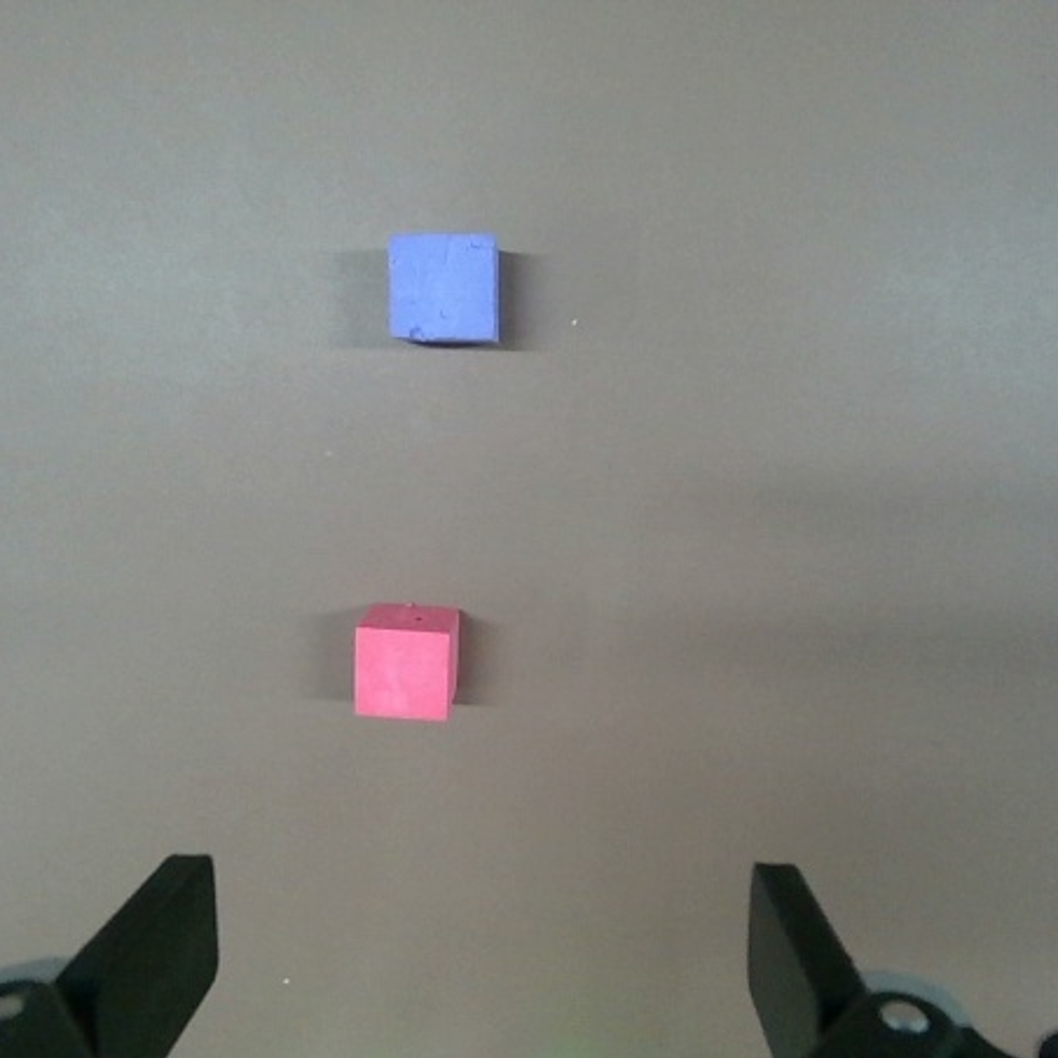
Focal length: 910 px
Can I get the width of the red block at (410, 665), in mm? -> approx. 66 mm
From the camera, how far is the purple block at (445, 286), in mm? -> approx. 526 mm
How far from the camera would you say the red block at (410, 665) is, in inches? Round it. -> approx. 23 in
